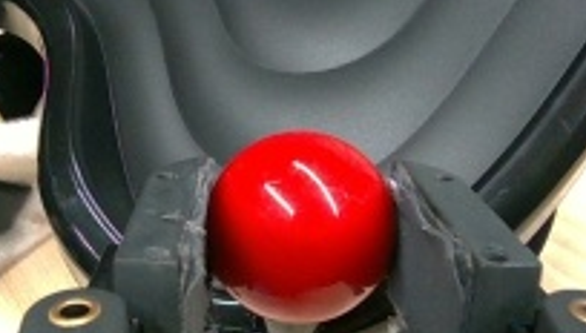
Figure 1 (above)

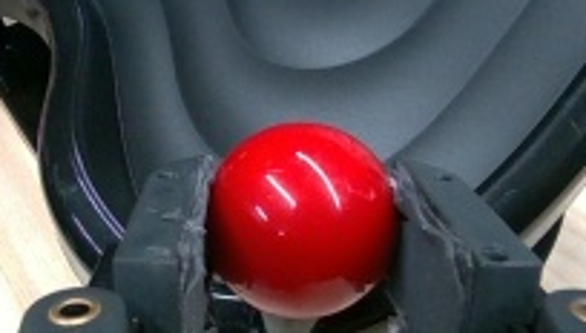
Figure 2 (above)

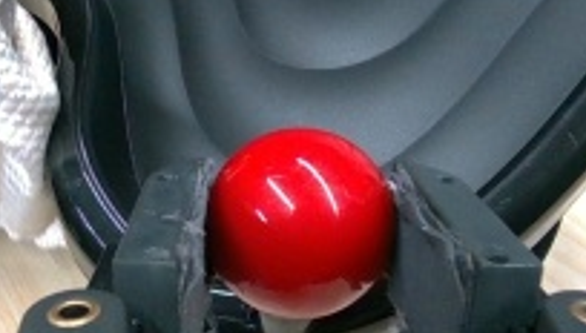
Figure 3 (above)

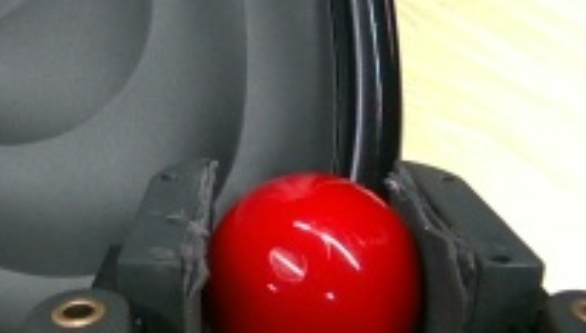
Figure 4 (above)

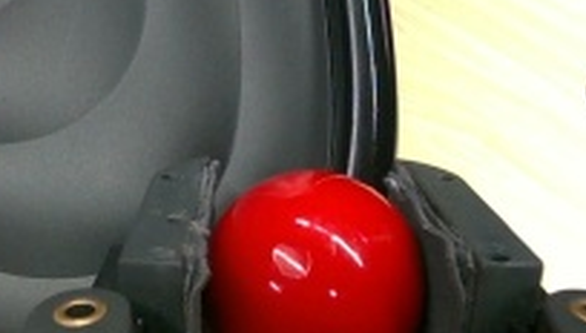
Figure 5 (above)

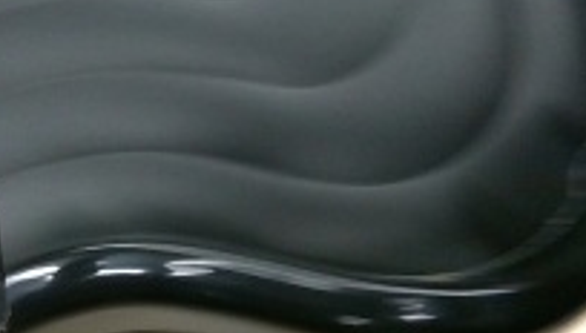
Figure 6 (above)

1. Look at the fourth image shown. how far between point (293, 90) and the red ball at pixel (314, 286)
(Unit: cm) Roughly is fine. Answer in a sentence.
The distance of point (293, 90) from the red ball at pixel (314, 286) is about 8 cm.
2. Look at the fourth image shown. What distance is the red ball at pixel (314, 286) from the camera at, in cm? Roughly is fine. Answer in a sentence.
The z-distance from the camera to the red ball at pixel (314, 286) is 8 cm.
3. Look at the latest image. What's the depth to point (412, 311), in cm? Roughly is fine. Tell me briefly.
The depth of point (412, 311) is 10 cm.
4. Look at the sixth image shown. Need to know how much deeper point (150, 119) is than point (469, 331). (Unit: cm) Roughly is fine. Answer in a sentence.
Compared with point (469, 331), point (150, 119) is farther from the lens by 6 cm.
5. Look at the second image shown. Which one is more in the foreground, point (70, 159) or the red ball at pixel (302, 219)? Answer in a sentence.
Between point (70, 159) and the red ball at pixel (302, 219), the lens is nearest to the red ball at pixel (302, 219).
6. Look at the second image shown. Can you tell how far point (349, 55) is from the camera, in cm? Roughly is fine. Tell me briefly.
Point (349, 55) lies at roughly 16 cm from the camera.
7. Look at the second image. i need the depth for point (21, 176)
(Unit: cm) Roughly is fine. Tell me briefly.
Measured from the camera, point (21, 176) is 28 cm away.
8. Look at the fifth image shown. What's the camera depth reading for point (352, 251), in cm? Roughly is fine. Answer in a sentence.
The estimated depth of point (352, 251) from the camera is 8 cm.
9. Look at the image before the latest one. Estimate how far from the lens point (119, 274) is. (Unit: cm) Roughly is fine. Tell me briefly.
The camera's distance to point (119, 274) comes out to 7 cm.
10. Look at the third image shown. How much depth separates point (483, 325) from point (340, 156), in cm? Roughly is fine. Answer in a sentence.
The depth offset of point (340, 156) relative to point (483, 325) is 2 cm.
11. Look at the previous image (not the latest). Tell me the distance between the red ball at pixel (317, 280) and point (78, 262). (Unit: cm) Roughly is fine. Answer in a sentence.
Taking depth into account, the red ball at pixel (317, 280) and point (78, 262) are 10 cm apart.
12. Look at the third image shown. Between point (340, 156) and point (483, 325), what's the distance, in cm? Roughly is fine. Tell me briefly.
Between point (340, 156) and point (483, 325), the distance is 3 cm.
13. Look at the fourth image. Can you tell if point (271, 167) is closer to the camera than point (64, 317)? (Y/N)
N
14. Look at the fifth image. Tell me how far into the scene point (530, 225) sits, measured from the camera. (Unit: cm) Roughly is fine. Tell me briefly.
From the lens, point (530, 225) is about 27 cm away.
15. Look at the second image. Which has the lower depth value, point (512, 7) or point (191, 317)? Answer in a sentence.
Looking at point (512, 7) and point (191, 317), the camera sits closer to point (191, 317).
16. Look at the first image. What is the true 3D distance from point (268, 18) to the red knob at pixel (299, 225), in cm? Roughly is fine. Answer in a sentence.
The actual distance between point (268, 18) and the red knob at pixel (299, 225) is close to 10 cm.
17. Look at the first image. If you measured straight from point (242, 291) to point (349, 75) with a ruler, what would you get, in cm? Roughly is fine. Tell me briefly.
From point (242, 291) to point (349, 75) it is 8 cm.
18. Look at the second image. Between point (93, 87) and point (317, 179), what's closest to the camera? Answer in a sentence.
Comparing how far point (93, 87) and point (317, 179) are from the camera, the nearer is point (317, 179).
